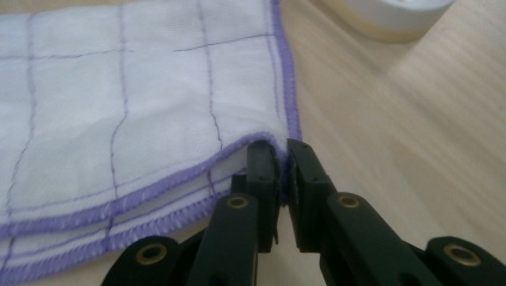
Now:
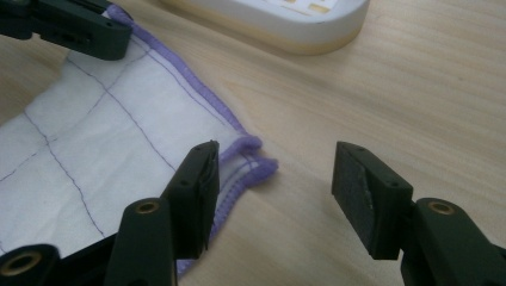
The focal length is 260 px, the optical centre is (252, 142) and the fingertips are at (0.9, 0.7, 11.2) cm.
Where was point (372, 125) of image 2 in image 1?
[409, 121]
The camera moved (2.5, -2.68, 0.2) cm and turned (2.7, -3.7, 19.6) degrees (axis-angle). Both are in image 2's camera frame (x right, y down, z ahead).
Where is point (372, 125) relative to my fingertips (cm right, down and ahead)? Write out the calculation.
In image 1: (409, 121)
Lens distortion: small
With the camera's turn undone = (409, 121) rotated by (-2.7, 3.7, -19.6) degrees = (416, 76)
Parallax in y = 76 - 125 = -49 px
Pixels from centre = 76 - 142 = -66 px
Depth = (focal length · move down - pixels from centre · move ahead) / parallax = (260 · (-2.68) - (-66) · 0.2) / (-49) = (-696.8 - (-13.2)) / (-49) = -683.6 / (-49) = 14.0 cm
Right of the camera = (x - centre x) · depth / focal length = (372 - 252) · 14.0 / 260 = 6.5 cm
Down from the camera = (y - centre y) · depth / focal length = (125 - 142) · 14.0 / 260 = -0.9 cm
Offset = (right, down, depth) - fingertips = (6.5, -0.9, 14.0) - (0.9, 0.7, 11.2) = (5.6, -1.6, 2.8) cm
Would closing now pinch that exact spot? no
